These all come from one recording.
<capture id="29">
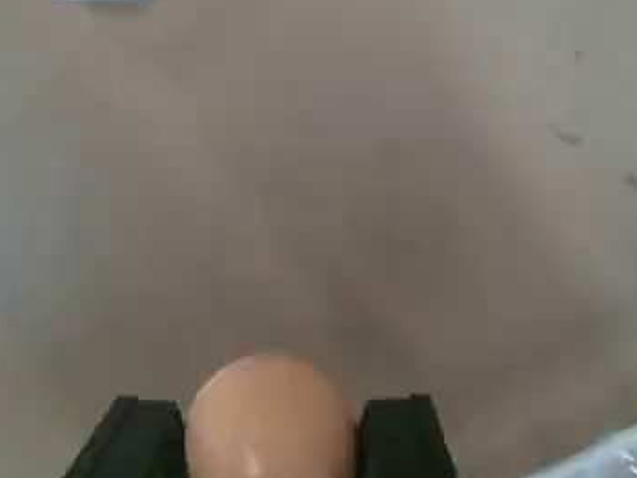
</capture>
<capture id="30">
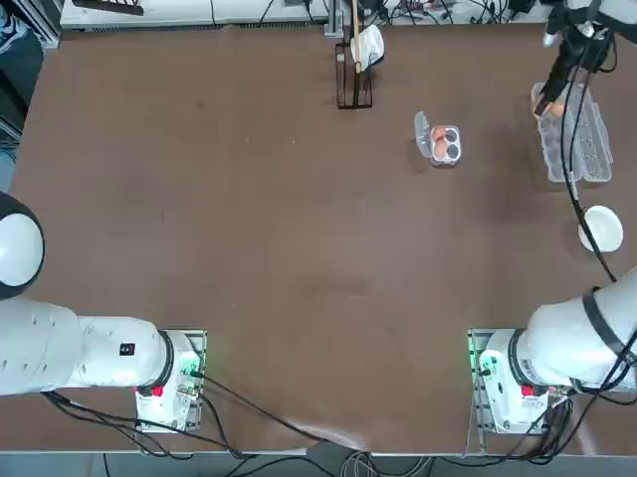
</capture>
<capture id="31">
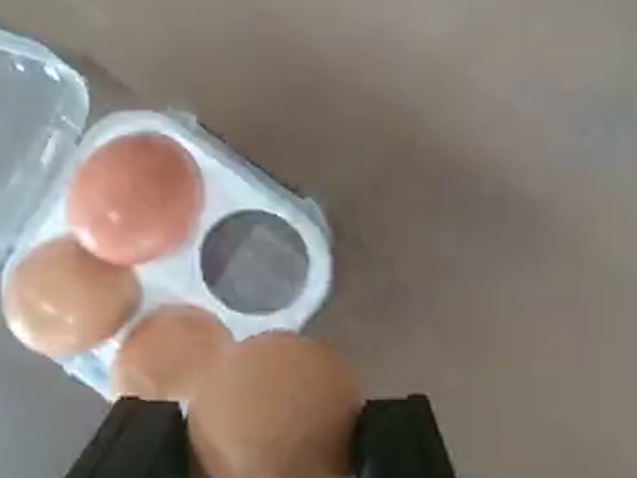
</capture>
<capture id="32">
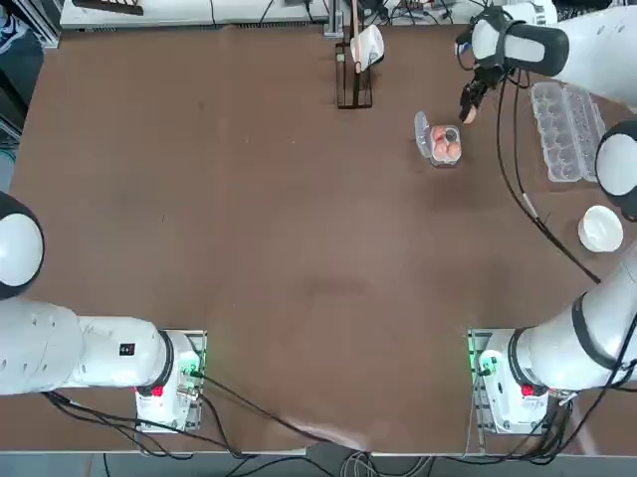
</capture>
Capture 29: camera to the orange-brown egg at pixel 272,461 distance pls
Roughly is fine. I'd say 128 mm.
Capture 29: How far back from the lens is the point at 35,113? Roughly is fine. About 370 mm from the camera.
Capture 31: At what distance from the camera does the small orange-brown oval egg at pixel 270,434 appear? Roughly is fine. The small orange-brown oval egg at pixel 270,434 sits about 129 mm away.
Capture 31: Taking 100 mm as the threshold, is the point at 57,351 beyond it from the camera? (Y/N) Y
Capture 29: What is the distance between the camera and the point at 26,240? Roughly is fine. 388 mm.
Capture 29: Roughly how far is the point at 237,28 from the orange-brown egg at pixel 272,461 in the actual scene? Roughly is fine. Around 255 mm.
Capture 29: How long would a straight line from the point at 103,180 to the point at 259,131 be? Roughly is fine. Close to 91 mm.
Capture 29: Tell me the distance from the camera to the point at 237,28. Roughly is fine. Its depth is about 337 mm.
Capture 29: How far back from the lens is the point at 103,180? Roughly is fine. The depth is 370 mm.
